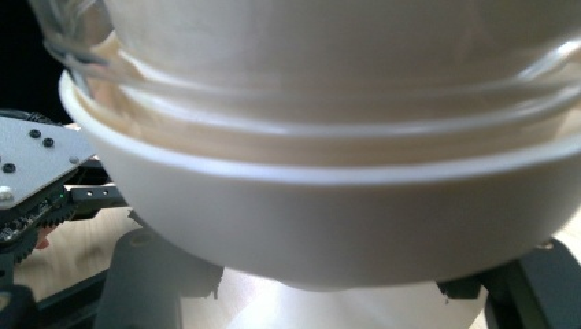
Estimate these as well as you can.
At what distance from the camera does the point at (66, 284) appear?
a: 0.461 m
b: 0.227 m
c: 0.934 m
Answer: b: 0.227 m
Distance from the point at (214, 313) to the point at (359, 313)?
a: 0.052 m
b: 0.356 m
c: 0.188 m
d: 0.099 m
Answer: d: 0.099 m
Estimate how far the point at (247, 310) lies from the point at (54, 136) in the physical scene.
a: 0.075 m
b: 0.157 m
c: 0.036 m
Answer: b: 0.157 m
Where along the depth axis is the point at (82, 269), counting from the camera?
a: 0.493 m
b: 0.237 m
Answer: b: 0.237 m
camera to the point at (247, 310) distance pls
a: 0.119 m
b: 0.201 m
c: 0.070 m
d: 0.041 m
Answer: b: 0.201 m
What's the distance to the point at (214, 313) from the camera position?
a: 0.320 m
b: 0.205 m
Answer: b: 0.205 m
